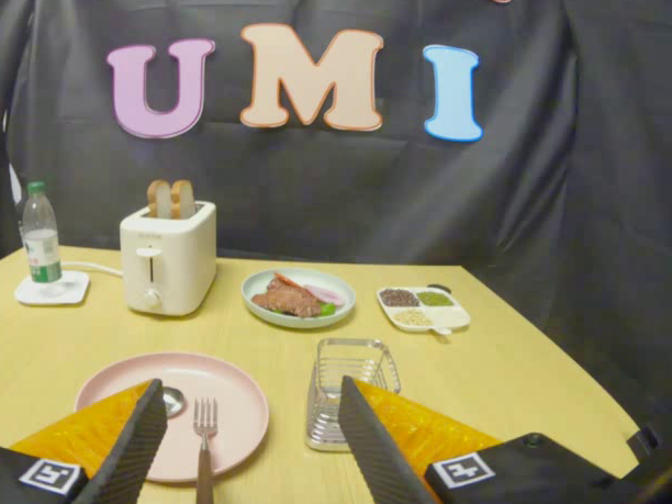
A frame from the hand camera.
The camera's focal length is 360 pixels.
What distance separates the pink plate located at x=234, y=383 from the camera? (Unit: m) 0.379
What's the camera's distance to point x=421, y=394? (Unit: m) 0.423
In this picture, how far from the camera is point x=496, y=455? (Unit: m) 0.076
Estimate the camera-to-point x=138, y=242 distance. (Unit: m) 0.464
